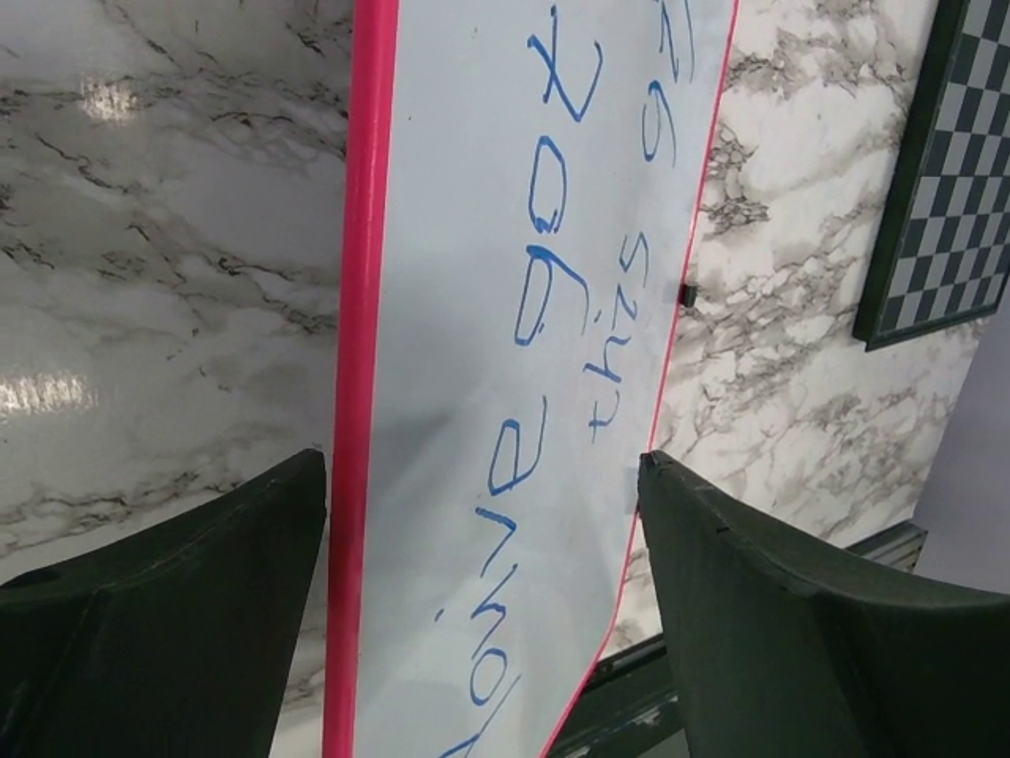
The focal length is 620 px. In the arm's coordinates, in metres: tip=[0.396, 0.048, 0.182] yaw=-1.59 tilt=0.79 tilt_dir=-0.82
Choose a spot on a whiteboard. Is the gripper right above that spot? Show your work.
Whiteboard: pixel (553, 125)
Going straight down, the gripper lands at: (454, 444)
Error right in the image: about 0.043 m
Error up in the image: about 0.077 m
Image right, in the arm's axes = (cos(yaw), sin(yaw)) = (cos(-1.59), sin(-1.59)) = (-0.019, -1.000)
Image up, in the arm's axes = (-sin(yaw), cos(yaw)) = (1.000, -0.019)
Move = error right * image right + error up * image up = 0.043 * (-0.019, -1.000) + 0.077 * (1.000, -0.019) = (0.076, -0.044) m
Goal = tip + move = (0.396, 0.048) + (0.076, -0.044) = (0.472, 0.004) m
Distance to move = sqrt(0.076^2 + (-0.044)^2) = 0.088 m
Lined up (within 0.02 m)? 0.088 >= 0.02, so no
